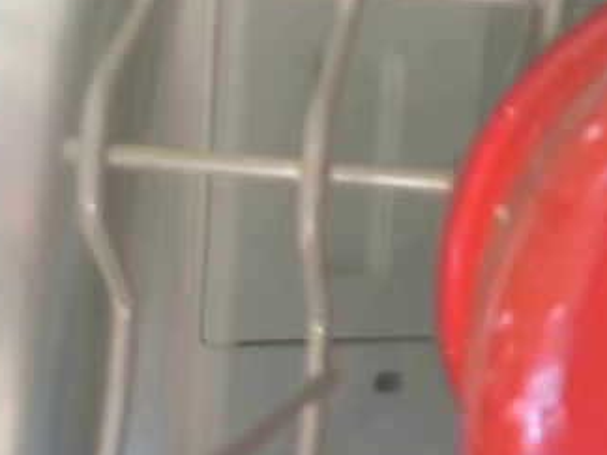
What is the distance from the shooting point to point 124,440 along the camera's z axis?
0.919 feet

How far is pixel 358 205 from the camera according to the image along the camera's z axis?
0.303 meters

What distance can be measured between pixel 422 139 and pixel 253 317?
0.067 metres

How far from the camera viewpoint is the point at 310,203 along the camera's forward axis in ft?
0.535

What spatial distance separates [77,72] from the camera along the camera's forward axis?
270mm

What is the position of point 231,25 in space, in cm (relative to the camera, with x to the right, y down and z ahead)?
(-1.8, -5.1, 28.8)

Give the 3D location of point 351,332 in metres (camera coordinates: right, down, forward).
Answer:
(0.013, 0.029, 0.305)

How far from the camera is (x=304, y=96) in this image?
296mm

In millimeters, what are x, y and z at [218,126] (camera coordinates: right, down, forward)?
(-22, -26, 290)

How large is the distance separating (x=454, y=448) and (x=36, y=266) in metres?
0.127

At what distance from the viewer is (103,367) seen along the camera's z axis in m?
0.283

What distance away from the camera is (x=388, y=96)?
0.302 m

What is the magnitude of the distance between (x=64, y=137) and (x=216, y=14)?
0.050 m

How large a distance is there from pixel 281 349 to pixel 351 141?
58 mm

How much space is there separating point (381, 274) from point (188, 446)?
6.8 centimetres

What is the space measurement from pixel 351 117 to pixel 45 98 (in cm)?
7.8

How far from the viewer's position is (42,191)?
27.2 cm

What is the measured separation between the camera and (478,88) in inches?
12.11
